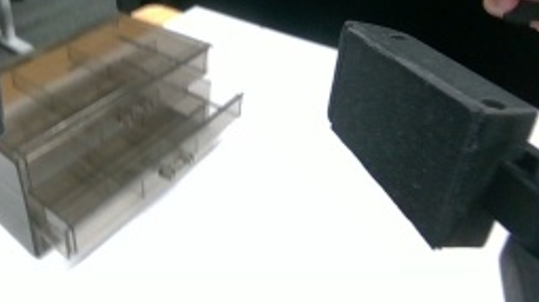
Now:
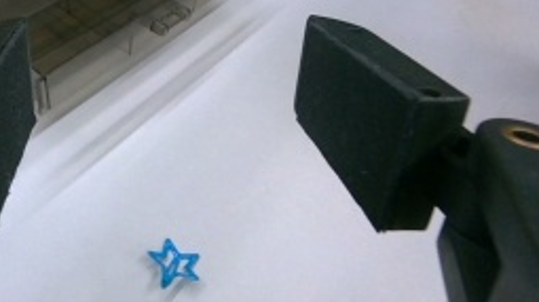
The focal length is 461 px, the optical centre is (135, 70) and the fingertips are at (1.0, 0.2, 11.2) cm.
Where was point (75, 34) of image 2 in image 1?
[96, 180]
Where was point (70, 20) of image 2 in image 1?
[91, 166]
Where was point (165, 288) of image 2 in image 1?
out of view
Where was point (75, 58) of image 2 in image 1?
[98, 206]
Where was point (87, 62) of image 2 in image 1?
[107, 205]
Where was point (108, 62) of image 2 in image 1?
[125, 205]
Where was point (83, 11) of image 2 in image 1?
[100, 158]
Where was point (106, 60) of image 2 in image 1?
[123, 203]
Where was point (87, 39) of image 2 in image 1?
[108, 186]
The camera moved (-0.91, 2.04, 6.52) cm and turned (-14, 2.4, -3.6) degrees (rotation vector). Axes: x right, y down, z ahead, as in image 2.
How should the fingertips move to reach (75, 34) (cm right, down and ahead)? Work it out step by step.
Same point in image 1: (96, 180)
Lens distortion: small
Corrected for the turn = (96, 180) rotated by (14, -2.4, 3.6) degrees = (75, 62)
Disparity in y = 62 - 34 = 28 px
Pixels from centre = 62 - 70 = -8 px
Depth = (focal length · move down - pixels from centre · move ahead) / disparity = (461 · 2.04 - (-8) · 6.52) / 28 = (940.44 - (-52.16)) / 28 = 992.6 / 28 = 35.5 cm
Right of the camera = (x - centre x) · depth / focal length = (75 - 135) · 35.5 / 461 = -4.6 cm
Down from the camera = (y - centre y) · depth / focal length = (34 - 70) · 35.5 / 461 = -2.8 cm
Offset = (right, down, depth) - fingertips = (-4.6, -2.8, 35.5) - (1.0, 0.2, 11.2) = (-5.6, -3.0, 24.3) cm
Between the fingers? no
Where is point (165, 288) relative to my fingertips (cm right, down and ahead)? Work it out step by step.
Same point in image 1: out of view, so can't triangulate
Estimated depth ≈ 24.5 cm
Right of the camera = (x - centre x) · depth / focal length = (165 - 135) · 24.5 / 461 = 1.6 cm
Down from the camera = (y - centre y) · depth / focal length = (288 - 70) · 24.5 / 461 = 11.6 cm
Offset = (right, down, depth) - fingertips = (1.6, 11.6, 24.5) - (1.0, 0.2, 11.2) = (0.6, 11.4, 13.3) cm
Between the fingers? no
